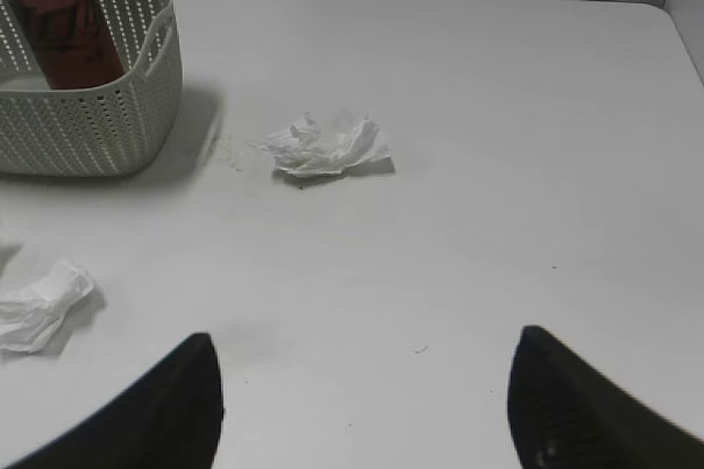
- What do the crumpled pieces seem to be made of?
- Thin tissue paper
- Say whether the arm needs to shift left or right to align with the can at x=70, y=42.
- left
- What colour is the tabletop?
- The tabletop is white or pale grey.
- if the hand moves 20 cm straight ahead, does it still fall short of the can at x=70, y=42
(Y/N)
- Y
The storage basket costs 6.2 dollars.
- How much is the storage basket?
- 6.2 dollars
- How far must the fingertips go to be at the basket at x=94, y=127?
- ~34.8 cm
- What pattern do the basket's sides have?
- The basket's sides are covered in rows of small holes.
